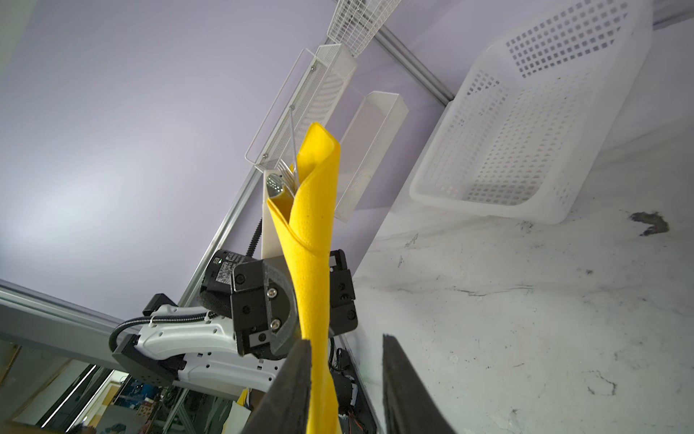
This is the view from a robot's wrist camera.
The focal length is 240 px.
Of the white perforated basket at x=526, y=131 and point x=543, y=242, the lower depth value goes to point x=543, y=242.
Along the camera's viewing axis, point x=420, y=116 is 0.788 m out.
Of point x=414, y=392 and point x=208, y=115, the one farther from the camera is point x=208, y=115.
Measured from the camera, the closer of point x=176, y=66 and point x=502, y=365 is point x=502, y=365.
